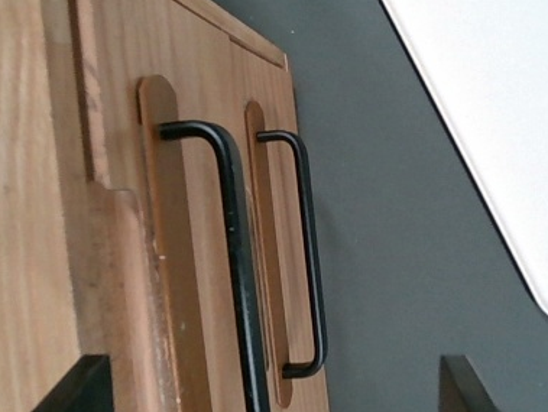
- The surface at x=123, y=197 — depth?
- 21.8 cm
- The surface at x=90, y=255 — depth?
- 20.5 cm
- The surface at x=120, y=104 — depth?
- 22.1 cm
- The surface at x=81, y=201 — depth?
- 20.3 cm
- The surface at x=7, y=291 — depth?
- 20.7 cm
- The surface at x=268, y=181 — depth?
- 37.4 cm
